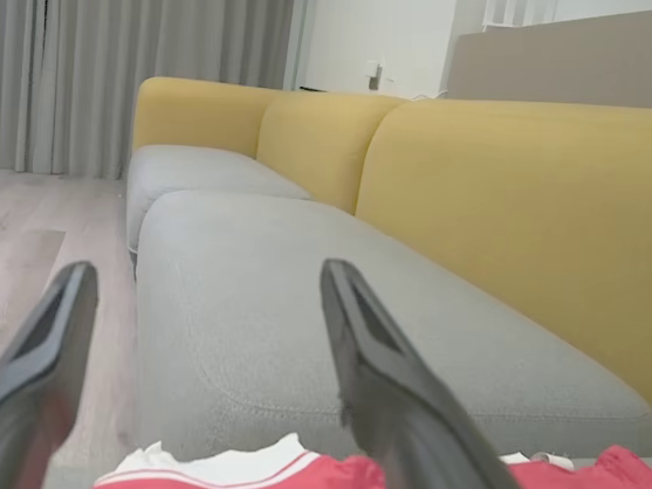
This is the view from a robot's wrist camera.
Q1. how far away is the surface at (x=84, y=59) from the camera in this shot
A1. Around 3205 millimeters.

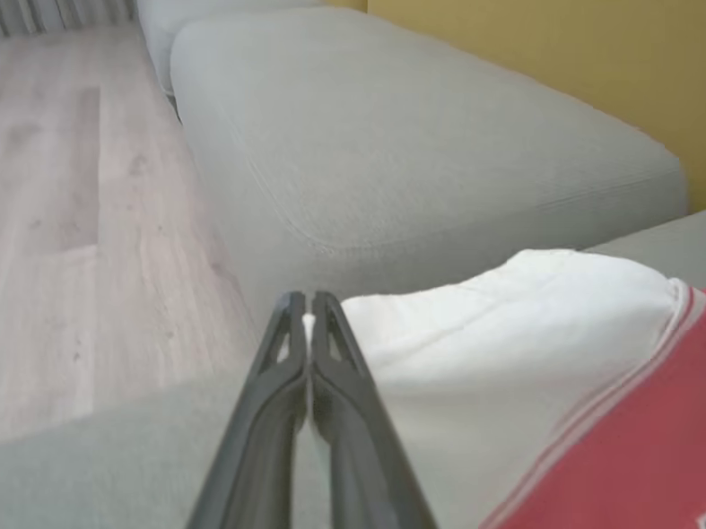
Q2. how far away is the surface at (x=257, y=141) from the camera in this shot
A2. Around 584 millimeters.

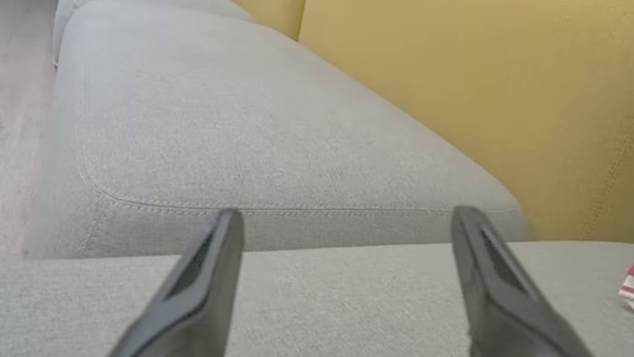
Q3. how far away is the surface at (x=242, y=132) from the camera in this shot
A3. Around 594 millimeters.

